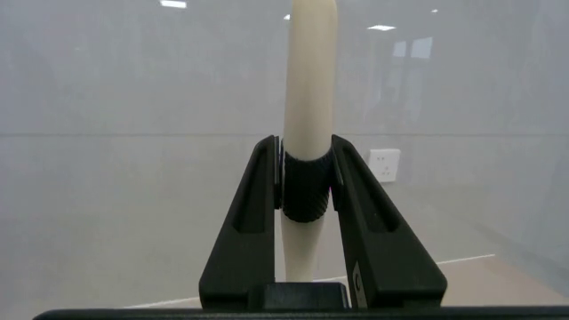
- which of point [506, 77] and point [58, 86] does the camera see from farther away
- point [506, 77]
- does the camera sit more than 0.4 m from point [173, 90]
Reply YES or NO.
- YES
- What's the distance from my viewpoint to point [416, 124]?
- roughly 0.675 m
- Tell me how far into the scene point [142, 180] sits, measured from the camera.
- roughly 0.582 m
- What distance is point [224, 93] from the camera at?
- roughly 0.556 m
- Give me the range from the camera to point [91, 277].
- roughly 0.625 m
